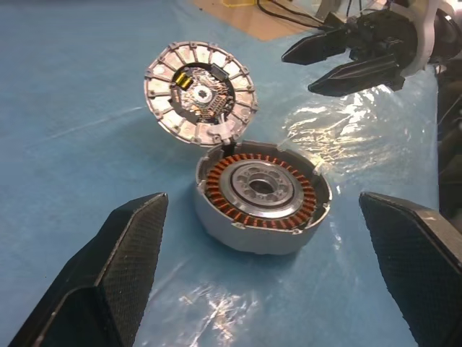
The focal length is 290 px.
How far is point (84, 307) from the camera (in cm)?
5.8
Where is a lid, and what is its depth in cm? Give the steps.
Pixel: (199, 90)
Edges: (153, 62), (247, 125)
Size in the image = sqrt((247 - 153)^2 + (125 - 62)^2) = 113 px
Actual size ≈ 8.9 cm
Depth = focal length * actual size / size in the image = 290 * 8.9 / 113 = 22.8 cm
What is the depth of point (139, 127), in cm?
26.7
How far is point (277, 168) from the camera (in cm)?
21.7
